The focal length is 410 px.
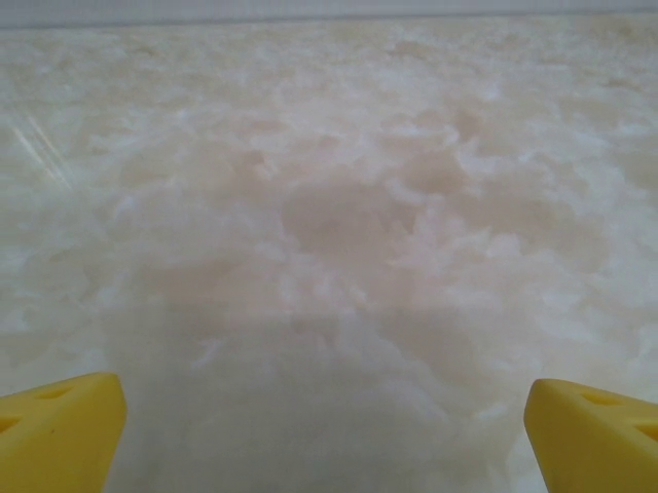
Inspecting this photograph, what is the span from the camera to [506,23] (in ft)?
1.161

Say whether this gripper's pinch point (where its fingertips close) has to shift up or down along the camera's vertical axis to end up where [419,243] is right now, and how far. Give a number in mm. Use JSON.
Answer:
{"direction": "up", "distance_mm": 37}

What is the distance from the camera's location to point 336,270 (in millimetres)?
199

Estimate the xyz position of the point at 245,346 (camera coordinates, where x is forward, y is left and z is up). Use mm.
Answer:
(176, 33, -42)

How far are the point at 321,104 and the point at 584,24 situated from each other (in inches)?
10.26

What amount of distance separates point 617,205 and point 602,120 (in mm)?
82

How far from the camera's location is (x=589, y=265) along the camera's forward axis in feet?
0.654

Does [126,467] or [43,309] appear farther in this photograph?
[43,309]

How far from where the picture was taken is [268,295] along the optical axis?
19.1 centimetres

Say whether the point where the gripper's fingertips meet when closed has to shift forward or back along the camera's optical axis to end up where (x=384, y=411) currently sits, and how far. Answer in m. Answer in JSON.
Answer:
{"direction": "forward", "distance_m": 0.065}

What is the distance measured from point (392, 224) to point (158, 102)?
19.1cm

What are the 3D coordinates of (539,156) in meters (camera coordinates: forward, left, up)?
(0.248, -0.134, 0.058)

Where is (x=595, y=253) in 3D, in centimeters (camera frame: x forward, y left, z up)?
(20.4, -13.9, -0.2)

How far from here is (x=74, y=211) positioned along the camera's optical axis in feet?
0.733

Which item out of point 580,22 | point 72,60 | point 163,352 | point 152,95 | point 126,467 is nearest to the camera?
point 126,467

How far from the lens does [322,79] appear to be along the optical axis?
30.1cm

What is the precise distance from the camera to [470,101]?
0.283 m

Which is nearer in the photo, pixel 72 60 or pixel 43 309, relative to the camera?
pixel 43 309

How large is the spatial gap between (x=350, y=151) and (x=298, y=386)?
148 mm

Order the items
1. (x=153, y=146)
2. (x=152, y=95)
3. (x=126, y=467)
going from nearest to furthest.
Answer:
(x=126, y=467), (x=153, y=146), (x=152, y=95)

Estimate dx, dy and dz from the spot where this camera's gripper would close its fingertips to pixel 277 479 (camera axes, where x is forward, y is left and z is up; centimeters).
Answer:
(5.1, 1.7, -4.9)

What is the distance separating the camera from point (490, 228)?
0.214 m

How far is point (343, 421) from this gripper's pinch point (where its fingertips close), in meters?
0.071

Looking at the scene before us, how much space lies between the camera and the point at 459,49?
0.326 meters

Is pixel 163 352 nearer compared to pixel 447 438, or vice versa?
pixel 447 438

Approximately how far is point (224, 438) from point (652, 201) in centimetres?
25.4

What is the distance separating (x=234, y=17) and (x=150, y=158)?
0.653 feet
